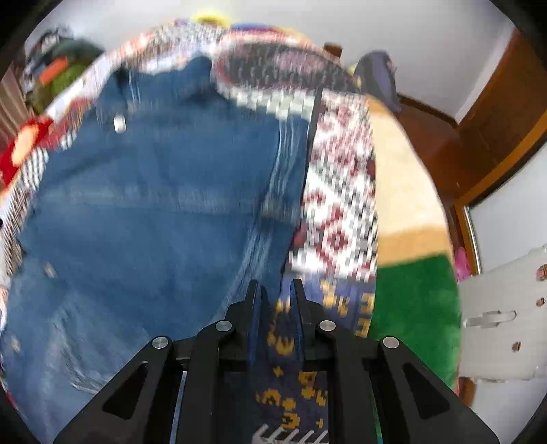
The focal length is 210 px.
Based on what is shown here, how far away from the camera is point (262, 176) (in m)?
0.165

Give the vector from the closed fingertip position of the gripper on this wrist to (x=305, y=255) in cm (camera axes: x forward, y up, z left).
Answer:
(2.9, 1.7, -2.2)

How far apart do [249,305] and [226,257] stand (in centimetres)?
6.4

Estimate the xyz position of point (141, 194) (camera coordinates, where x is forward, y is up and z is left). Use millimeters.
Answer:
(167, 34, 127)

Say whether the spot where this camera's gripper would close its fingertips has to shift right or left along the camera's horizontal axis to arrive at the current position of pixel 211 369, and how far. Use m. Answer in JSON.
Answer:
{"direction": "left", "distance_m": 0.020}

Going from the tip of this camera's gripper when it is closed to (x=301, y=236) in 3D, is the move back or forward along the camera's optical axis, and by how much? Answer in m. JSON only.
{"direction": "forward", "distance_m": 0.036}

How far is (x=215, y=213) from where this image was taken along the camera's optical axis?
0.511 ft

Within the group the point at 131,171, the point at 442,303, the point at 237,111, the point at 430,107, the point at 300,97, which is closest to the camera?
the point at 442,303

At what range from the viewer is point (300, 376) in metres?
0.119

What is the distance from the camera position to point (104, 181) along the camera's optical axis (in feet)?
0.565

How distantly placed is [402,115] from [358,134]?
1467mm

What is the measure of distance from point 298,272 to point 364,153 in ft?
0.464

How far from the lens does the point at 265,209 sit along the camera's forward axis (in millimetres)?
157

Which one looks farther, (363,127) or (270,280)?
(363,127)

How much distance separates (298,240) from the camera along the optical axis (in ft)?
0.538

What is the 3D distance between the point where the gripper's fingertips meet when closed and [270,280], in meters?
0.017

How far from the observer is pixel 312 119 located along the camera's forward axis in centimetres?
21.6

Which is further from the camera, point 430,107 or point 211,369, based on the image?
point 430,107

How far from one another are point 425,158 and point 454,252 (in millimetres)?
615

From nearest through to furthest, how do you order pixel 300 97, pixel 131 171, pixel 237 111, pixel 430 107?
pixel 131 171
pixel 237 111
pixel 300 97
pixel 430 107

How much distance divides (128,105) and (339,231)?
0.312 metres

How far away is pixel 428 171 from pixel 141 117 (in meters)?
1.343

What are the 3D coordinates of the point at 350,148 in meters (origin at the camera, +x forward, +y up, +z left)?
(0.198, 0.086, -0.078)

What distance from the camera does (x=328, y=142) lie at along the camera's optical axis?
0.661ft

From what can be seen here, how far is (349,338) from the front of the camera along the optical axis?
0.216ft

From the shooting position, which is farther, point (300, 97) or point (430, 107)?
point (430, 107)

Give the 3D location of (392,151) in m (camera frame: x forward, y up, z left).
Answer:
(0.204, 0.090, -0.134)
